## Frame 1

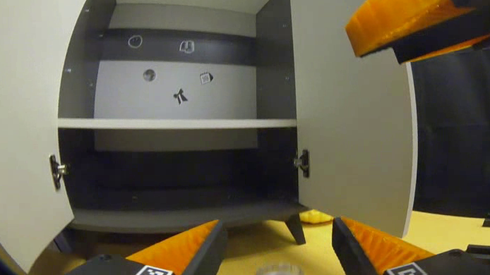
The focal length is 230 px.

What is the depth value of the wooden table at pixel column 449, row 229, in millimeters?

Approximately 361 mm.

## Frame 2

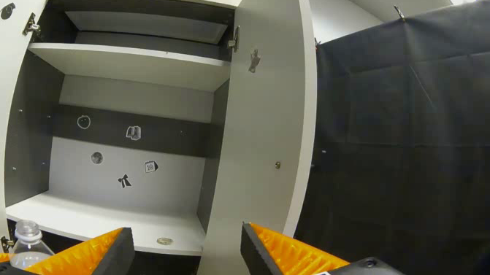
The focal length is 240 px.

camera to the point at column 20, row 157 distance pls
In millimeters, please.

I'd say 179 mm.

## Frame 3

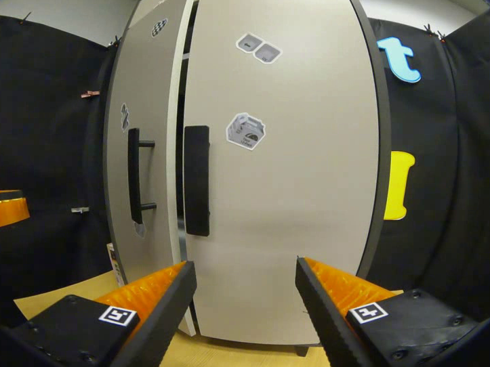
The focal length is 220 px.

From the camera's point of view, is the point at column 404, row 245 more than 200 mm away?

yep

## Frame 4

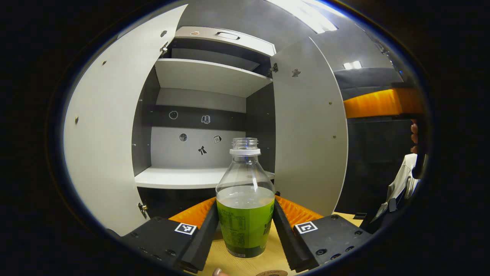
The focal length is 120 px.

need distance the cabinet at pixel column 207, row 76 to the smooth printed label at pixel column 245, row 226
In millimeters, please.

That's roughly 561 mm.

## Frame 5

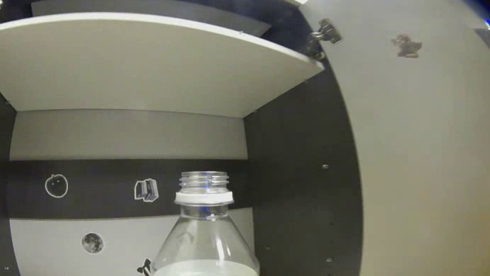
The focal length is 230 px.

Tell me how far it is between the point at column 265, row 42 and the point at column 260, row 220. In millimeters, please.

About 379 mm.

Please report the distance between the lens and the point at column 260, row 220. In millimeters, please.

Depth: 445 mm.

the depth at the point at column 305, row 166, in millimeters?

Looks like 364 mm.

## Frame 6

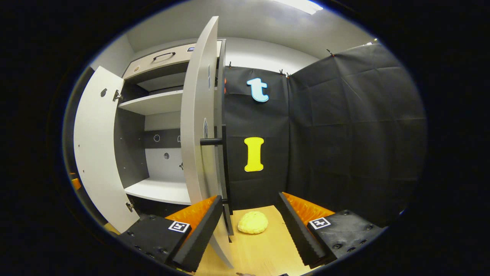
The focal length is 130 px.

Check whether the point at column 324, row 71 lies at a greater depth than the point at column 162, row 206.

yep

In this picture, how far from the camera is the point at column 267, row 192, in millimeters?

Roughly 591 mm from the viewpoint.

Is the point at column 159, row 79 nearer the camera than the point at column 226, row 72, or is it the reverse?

I'd say the point at column 159, row 79.

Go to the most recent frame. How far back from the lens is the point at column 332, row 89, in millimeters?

Looks like 356 mm.

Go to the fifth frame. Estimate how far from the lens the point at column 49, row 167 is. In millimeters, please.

Maybe 277 mm.

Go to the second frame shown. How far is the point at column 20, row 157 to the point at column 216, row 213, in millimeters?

~242 mm

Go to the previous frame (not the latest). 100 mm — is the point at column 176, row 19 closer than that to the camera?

nope

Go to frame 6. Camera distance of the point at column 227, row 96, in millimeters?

I'd say 525 mm.

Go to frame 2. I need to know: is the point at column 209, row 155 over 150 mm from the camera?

yep

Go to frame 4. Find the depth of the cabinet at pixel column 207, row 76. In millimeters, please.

447 mm, roughly.

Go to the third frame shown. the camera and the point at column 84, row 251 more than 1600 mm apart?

nope

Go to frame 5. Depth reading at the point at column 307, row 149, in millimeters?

It's about 363 mm away.

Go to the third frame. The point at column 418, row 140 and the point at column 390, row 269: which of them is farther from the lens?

Looks like the point at column 390, row 269.

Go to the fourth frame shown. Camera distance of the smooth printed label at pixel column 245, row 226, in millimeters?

About 91 mm.

